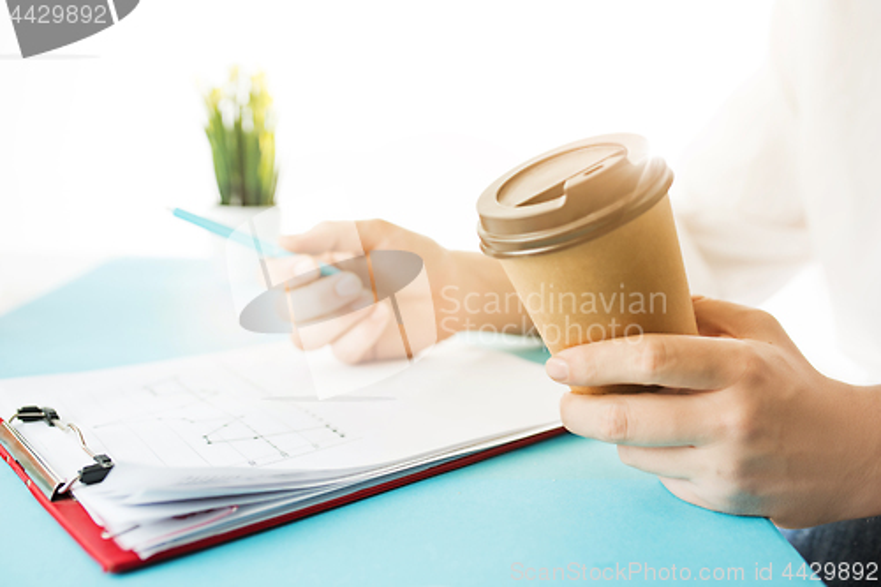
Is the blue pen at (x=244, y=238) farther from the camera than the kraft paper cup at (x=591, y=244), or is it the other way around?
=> Looks like the blue pen.
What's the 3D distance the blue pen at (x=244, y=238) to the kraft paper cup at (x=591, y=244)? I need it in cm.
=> Close to 24.3 cm.
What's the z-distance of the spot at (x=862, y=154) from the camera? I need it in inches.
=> It's about 18.2 in away.
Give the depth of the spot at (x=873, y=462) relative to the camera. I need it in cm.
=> 35.0 cm.
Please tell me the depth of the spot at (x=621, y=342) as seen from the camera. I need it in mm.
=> 315 mm, roughly.
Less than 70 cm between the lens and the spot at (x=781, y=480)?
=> Yes.
